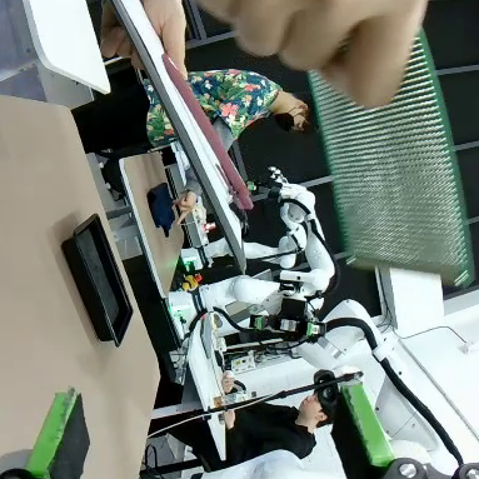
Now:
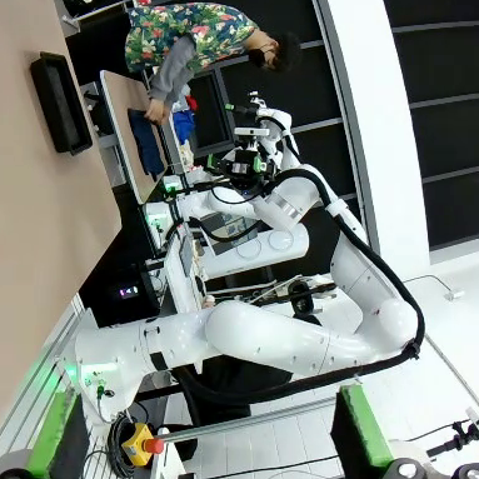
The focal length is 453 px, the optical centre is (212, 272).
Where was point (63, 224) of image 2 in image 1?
[114, 428]
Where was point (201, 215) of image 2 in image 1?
[225, 304]
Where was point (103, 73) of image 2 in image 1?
[123, 161]
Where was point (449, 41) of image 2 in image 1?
[462, 87]
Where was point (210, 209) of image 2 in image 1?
[234, 298]
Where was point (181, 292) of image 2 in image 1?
[204, 377]
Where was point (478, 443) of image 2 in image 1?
out of view
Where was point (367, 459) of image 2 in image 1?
on the gripper
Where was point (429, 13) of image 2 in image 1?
[441, 58]
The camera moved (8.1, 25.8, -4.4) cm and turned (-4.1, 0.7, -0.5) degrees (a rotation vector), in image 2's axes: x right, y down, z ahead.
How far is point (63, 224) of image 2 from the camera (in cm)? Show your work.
Same point in image 1: (114, 428)
Lens distortion: too large to triangulate
Depth by eye ≈ 68.3 cm
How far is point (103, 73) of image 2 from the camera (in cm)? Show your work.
Same point in image 1: (123, 161)
Lens distortion: too large to triangulate
Depth by eye ≈ 164.8 cm
